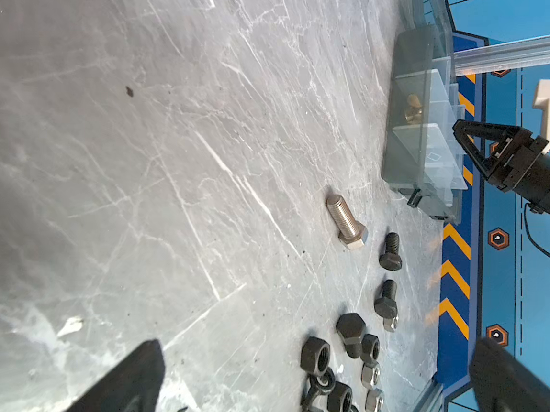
(1) How far is the black screw at [389, 260] from the end effector fingertips in inches?
Solution: ~11.9 inches
(2) How far am I from the small black nut at [316, 350], measured at the fingertips in inches?
Solution: ~6.7 inches
